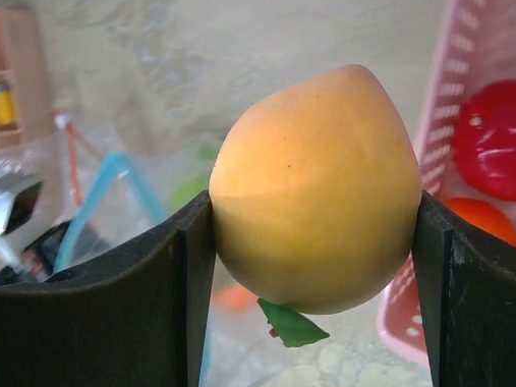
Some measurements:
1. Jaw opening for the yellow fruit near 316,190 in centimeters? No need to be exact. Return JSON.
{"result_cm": 7}
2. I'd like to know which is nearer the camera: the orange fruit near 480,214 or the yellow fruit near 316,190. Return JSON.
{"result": "yellow fruit"}
